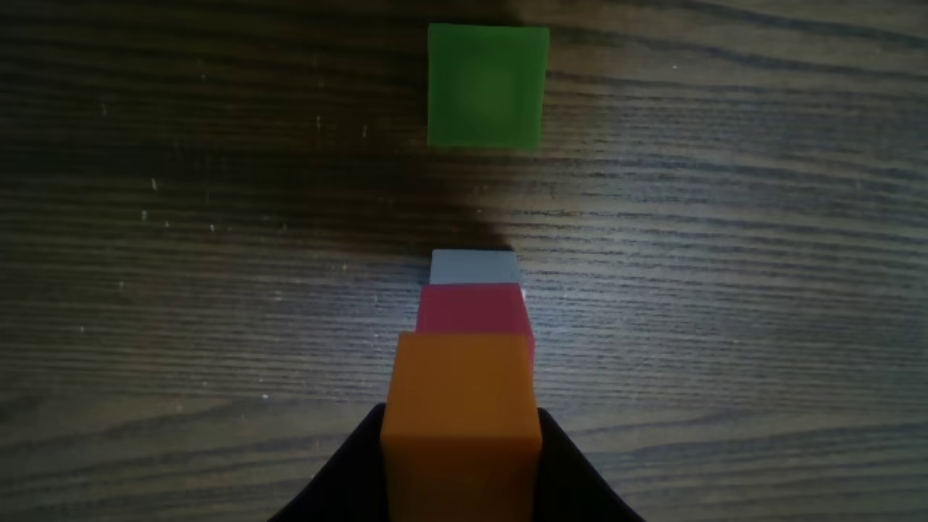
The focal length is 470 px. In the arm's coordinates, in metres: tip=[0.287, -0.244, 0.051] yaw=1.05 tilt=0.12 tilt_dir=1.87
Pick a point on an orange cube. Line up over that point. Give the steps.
Orange cube: at (463, 413)
Spot straight below the gripper: (454, 435)
Gap right in the picture ≈ 0.002 m
Gap up in the picture ≈ 0.017 m
Picture right, in the arm's axes = (cos(yaw), sin(yaw)) = (cos(1.05), sin(1.05)) = (0.498, 0.867)
Picture up, in the arm's axes = (-sin(yaw), cos(yaw)) = (-0.867, 0.498)
Move = gap right * picture right + gap up * picture up = 0.002 * (0.498, 0.867) + 0.017 * (-0.867, 0.498) = (-0.014, 0.010) m
Target = tip + move = (0.287, -0.244) + (-0.014, 0.010) = (0.273, -0.234) m
Length of the move = sqrt((-0.014)^2 + 0.010^2) = 0.017 m
Lined up already (within 0.02 m)? 0.017 < 0.02, so yes
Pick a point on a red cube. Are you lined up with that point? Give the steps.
Red cube: at (476, 311)
Spot straight below the gripper: (454, 435)
Gap right in the picture ≈ 0.006 m
Gap up in the picture ≈ 0.015 m
Picture right, in the arm's axes = (cos(yaw), sin(yaw)) = (cos(1.05), sin(1.05)) = (0.498, 0.867)
Picture up, in the arm's axes = (-sin(yaw), cos(yaw)) = (-0.867, 0.498)
Move = gap right * picture right + gap up * picture up = 0.006 * (0.498, 0.867) + 0.015 * (-0.867, 0.498) = (-0.010, 0.013) m
Target = tip + move = (0.287, -0.244) + (-0.010, 0.013) = (0.277, -0.231) m
Length of the move = sqrt((-0.010)^2 + 0.013^2) = 0.016 m
Lined up (within 0.02 m)? 0.016 < 0.02, so yes
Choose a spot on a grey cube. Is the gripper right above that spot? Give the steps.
Grey cube: at (474, 267)
Spot straight below the gripper: (454, 435)
Gap right in the picture ≈ 0.008 m
Gap up in the picture ≈ 0.015 m
Picture right, in the arm's axes = (cos(yaw), sin(yaw)) = (cos(1.05), sin(1.05)) = (0.498, 0.867)
Picture up, in the arm's axes = (-sin(yaw), cos(yaw)) = (-0.867, 0.498)
Move = gap right * picture right + gap up * picture up = 0.008 * (0.498, 0.867) + 0.015 * (-0.867, 0.498) = (-0.009, 0.014) m
Target = tip + move = (0.287, -0.244) + (-0.009, 0.014) = (0.278, -0.230) m
Length of the move = sqrt((-0.009)^2 + 0.014^2) = 0.017 m
Lined up (within 0.02 m)? 0.017 < 0.02, so yes
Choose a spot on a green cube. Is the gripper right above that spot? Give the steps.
Green cube: at (487, 84)
Spot straight below the gripper: (454, 435)
Gap right in the picture ≈ 0.009 m
Gap up in the picture ≈ 0.066 m
Picture right, in the arm's axes = (cos(yaw), sin(yaw)) = (cos(1.05), sin(1.05)) = (0.498, 0.867)
Picture up, in the arm's axes = (-sin(yaw), cos(yaw)) = (-0.867, 0.498)
Move = gap right * picture right + gap up * picture up = 0.009 * (0.498, 0.867) + 0.066 * (-0.867, 0.498) = (-0.053, 0.041) m
Target = tip + move = (0.287, -0.244) + (-0.053, 0.041) = (0.234, -0.203) m
Length of the move = sqrt((-0.053)^2 + 0.041^2) = 0.067 m
Lined up (within 0.02 m)? 0.067 >= 0.02, so no
